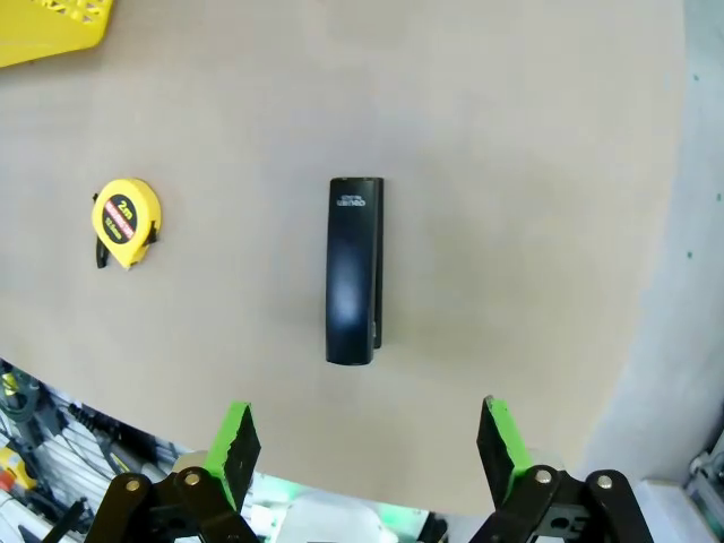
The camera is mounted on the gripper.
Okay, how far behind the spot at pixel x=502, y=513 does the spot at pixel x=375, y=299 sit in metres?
0.19 metres
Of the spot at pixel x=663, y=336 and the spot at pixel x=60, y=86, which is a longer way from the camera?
the spot at pixel x=663, y=336
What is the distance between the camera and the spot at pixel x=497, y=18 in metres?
0.23 metres
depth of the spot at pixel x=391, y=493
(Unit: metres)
0.33 metres
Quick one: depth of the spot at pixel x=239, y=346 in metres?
0.31 metres
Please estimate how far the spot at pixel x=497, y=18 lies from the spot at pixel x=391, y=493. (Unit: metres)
0.39 metres
